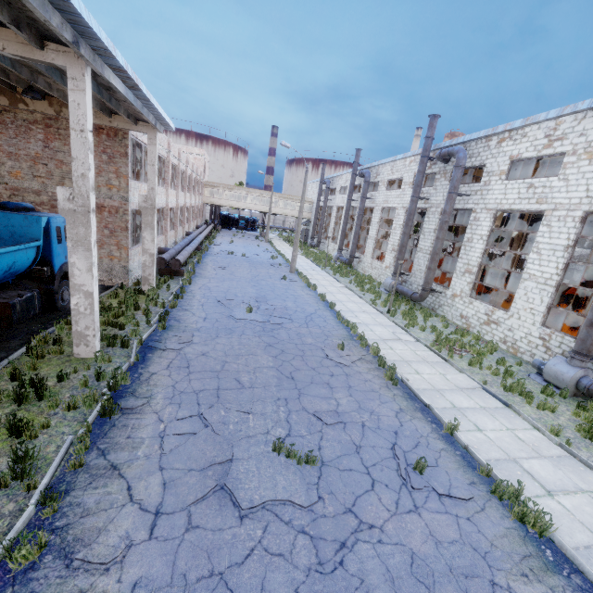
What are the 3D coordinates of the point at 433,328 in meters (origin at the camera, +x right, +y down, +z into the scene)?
(7.37, 1.72, 15.99)

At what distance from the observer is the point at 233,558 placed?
4484mm

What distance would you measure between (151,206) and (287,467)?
13.3m

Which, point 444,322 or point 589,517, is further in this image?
point 444,322

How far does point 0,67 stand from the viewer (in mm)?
10023

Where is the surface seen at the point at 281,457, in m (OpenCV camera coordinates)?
(-0.33, 3.50, 6.45)

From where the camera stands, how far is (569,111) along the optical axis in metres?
12.9

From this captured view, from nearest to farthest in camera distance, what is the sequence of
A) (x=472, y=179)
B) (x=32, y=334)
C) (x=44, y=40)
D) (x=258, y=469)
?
(x=258, y=469) → (x=44, y=40) → (x=32, y=334) → (x=472, y=179)

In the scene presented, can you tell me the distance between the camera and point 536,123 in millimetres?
14562

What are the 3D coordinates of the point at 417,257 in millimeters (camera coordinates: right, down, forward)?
(9361, -3048, 22953)

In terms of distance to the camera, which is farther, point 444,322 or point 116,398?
point 444,322

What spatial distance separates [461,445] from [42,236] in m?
14.3

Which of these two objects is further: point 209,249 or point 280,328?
point 209,249

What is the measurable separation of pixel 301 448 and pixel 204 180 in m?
51.4

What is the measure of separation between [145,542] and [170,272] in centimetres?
1668

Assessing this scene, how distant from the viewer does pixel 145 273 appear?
1526cm

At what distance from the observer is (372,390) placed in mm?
9602

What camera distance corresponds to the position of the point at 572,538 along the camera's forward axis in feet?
18.4

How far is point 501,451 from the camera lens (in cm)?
768

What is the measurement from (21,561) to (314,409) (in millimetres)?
5986

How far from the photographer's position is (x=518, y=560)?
508 cm

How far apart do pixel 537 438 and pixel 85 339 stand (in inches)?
529

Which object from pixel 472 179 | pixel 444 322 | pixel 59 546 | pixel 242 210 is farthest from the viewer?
pixel 242 210
